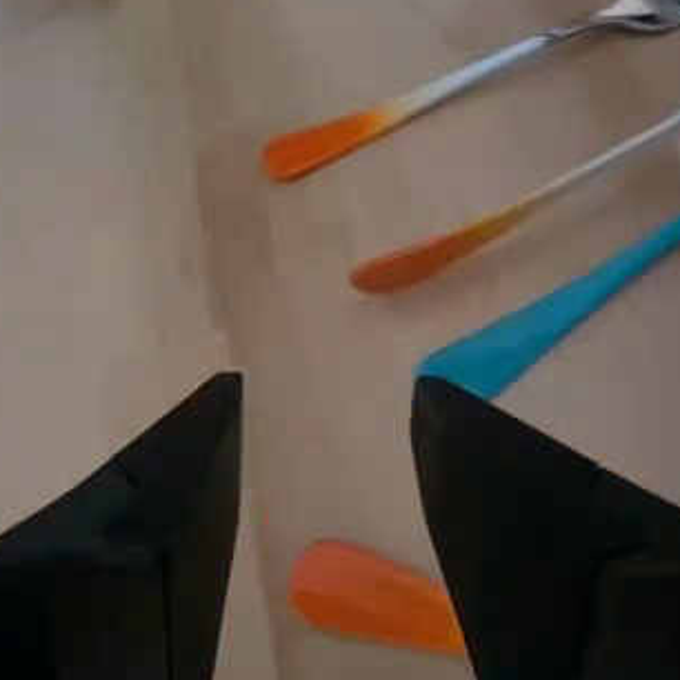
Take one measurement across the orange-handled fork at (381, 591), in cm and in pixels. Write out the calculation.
Real size ≈ 2.0 cm
Endpoints: (369, 642), (390, 557)
Size in the image = √((390 − 369)² + (642 − 557)²) = 88 px
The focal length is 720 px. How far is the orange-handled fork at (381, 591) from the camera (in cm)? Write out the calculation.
Distance from the camera = focal length × real size ÷ size in the image = 720 × 2.0 ÷ 88 = 16.4 cm
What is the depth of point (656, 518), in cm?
6.4
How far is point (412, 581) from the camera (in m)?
0.175
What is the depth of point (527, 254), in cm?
20.2
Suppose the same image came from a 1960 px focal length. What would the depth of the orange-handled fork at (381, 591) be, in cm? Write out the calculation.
Distance from the camera = focal length × real size ÷ size in the image = 1960 × 2.0 ÷ 88 = 44.5 cm
